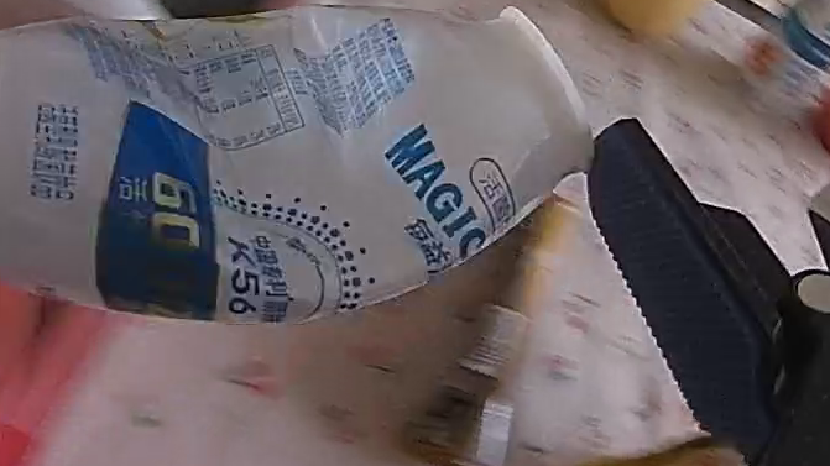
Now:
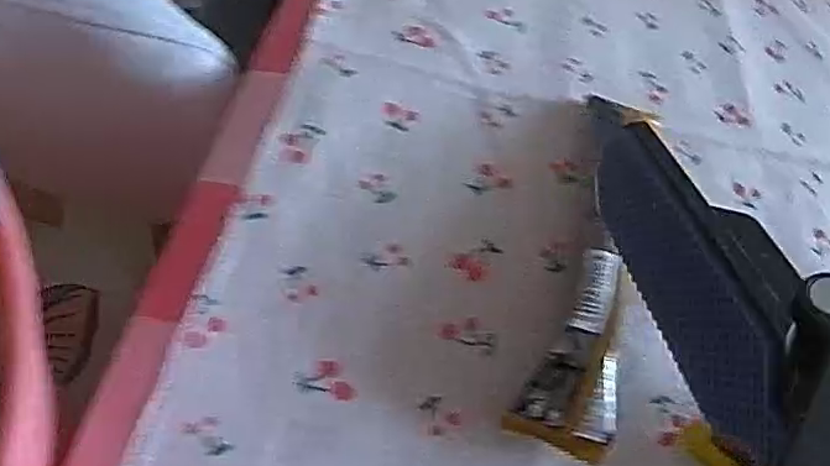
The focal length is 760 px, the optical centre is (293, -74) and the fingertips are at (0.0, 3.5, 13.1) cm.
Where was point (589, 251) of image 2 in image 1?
[490, 306]
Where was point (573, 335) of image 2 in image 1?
[470, 376]
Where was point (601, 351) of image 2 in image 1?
[492, 395]
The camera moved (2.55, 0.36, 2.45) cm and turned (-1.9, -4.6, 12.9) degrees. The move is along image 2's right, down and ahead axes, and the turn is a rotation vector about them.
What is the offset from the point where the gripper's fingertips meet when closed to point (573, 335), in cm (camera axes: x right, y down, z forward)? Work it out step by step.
Same point in image 1: (470, 376)
Lens distortion: too large to triangulate
Estimated depth ≈ 18.7 cm
Right of the camera ≈ 8.1 cm
Down from the camera ≈ 11.9 cm
From the fingertips = (right, down, depth) - fingertips = (8.1, 11.9, 18.7) - (0.0, 3.5, 13.1) = (8.1, 8.4, 5.6) cm
Between the fingers? no
